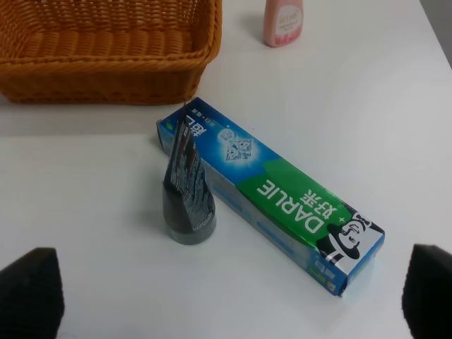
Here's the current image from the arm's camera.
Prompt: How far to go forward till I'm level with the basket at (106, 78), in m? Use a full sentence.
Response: The along-axis distance from the fingertips to the basket at (106, 78) works out to 0.357m.

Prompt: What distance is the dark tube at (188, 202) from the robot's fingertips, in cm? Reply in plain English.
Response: Straight-line range from the fingertips to the dark tube at (188, 202): 21.5cm.

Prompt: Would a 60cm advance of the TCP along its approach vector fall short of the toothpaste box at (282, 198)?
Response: No.

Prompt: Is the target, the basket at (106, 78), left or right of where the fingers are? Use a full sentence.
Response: The basket at (106, 78) is positioned to the gripper's left.

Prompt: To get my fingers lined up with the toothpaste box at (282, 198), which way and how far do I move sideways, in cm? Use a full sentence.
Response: The side offset from the fingertips to the toothpaste box at (282, 198) works out to 5.3cm right.

